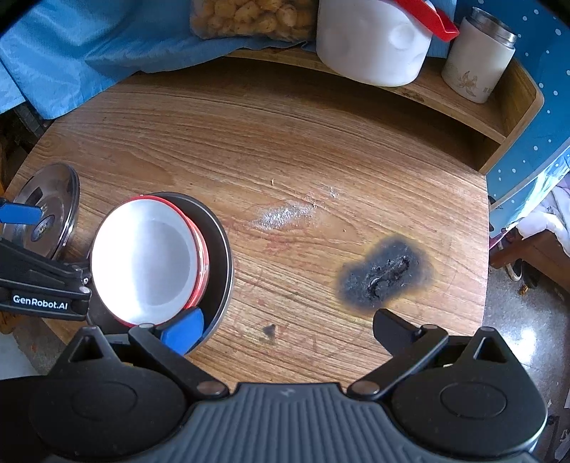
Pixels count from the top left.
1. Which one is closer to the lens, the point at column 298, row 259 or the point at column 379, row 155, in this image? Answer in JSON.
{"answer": "point at column 298, row 259"}
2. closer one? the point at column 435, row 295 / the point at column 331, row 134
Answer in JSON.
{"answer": "point at column 435, row 295"}
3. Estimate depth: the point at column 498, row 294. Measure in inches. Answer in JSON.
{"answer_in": 37}
